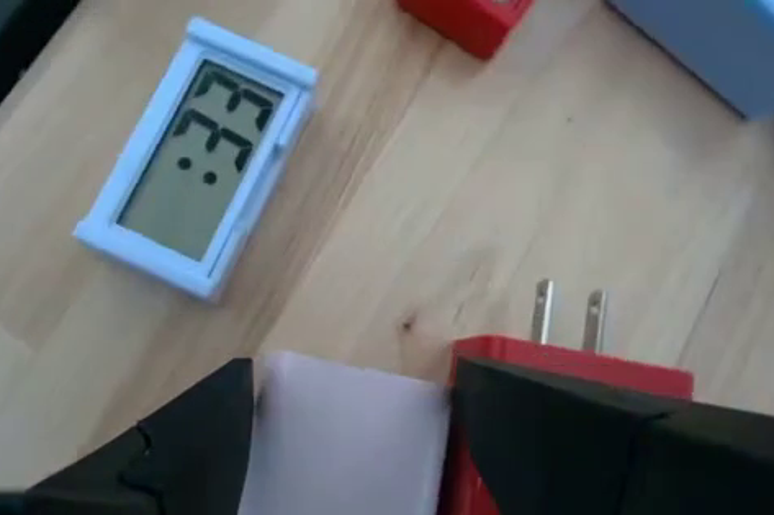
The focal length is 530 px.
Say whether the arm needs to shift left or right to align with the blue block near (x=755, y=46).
That's right.

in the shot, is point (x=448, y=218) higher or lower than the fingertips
Point (x=448, y=218) is higher in the shot.

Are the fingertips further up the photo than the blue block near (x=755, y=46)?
No.

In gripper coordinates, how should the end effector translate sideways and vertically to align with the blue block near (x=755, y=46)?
Shift 4.0 inches right and 2.6 inches up.

